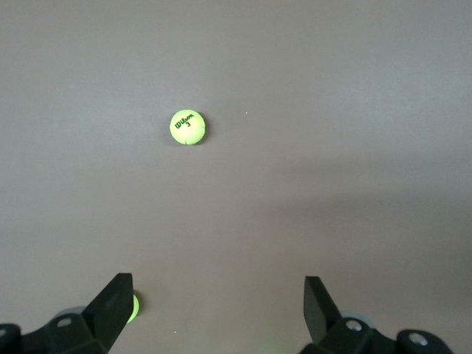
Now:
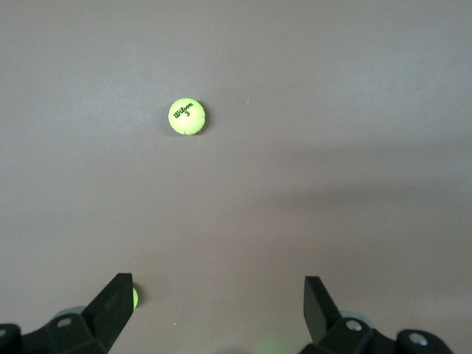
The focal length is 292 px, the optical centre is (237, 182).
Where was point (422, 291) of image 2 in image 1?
[419, 297]
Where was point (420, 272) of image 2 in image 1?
[417, 278]
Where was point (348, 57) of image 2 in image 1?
[342, 70]
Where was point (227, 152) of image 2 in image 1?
[227, 161]
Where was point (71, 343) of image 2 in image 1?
on the gripper
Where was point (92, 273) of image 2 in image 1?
[94, 281]
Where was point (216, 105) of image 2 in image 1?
[216, 116]
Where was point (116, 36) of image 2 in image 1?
[120, 51]
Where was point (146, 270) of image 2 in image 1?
[147, 277]
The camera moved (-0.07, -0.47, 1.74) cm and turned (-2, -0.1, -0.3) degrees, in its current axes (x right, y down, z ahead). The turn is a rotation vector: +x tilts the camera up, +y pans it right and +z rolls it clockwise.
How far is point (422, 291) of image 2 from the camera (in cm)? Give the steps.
In image 1: (419, 297)
Lens distortion: small
Without the rotation = (419, 297) rotated by (2, 0.1, 0.3) degrees = (417, 286)
Parallax in x = 417 - 422 = -5 px, too small to triangulate
Depth by eye: about 66.7 cm
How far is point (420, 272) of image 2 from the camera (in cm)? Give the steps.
In image 1: (417, 278)
Lens distortion: small
Without the rotation = (417, 278) rotated by (2, 0.1, 0.3) degrees = (415, 268)
Parallax in x = 415 - 420 = -5 px, too small to triangulate
Depth by eye: about 65.8 cm
